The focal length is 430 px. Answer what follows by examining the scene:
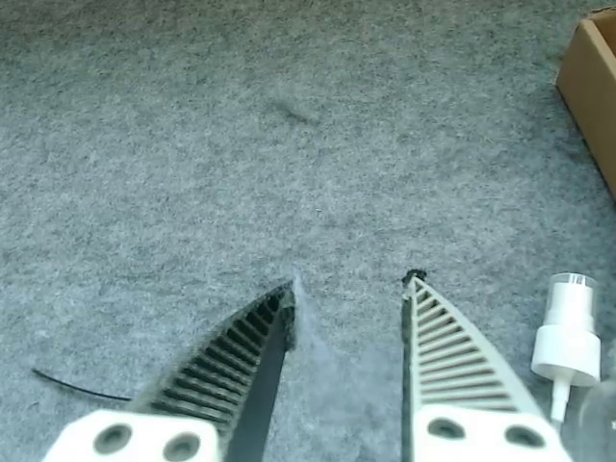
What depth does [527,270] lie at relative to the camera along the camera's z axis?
19.7 centimetres

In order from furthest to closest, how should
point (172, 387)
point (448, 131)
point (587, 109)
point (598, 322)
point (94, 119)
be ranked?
1. point (94, 119)
2. point (448, 131)
3. point (587, 109)
4. point (598, 322)
5. point (172, 387)

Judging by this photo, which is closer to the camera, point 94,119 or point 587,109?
point 587,109

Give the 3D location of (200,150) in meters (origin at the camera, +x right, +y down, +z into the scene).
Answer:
(-0.063, -0.047, 0.257)

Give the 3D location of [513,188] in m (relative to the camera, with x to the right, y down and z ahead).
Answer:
(0.102, -0.021, 0.216)

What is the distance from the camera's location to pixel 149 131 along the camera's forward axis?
0.884ft

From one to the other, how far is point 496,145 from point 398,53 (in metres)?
0.087

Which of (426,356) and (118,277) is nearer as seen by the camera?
(426,356)

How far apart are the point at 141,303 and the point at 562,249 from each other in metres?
0.202

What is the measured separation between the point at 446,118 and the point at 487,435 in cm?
20.1

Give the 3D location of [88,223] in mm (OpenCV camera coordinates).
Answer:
(-123, -4, 245)

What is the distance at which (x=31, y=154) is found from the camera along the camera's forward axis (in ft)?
0.904

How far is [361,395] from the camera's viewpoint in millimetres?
184

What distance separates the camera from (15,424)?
200 millimetres

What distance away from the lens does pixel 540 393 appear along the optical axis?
176mm

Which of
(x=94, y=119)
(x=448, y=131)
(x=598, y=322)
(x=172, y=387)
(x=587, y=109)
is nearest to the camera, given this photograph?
(x=172, y=387)

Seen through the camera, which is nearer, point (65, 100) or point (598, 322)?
point (598, 322)

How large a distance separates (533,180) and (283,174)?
128 mm

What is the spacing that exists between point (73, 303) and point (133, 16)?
219 millimetres

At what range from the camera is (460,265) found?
0.666 ft

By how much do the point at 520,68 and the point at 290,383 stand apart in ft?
0.698

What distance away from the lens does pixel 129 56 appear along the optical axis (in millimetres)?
303

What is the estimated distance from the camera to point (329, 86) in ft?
0.867
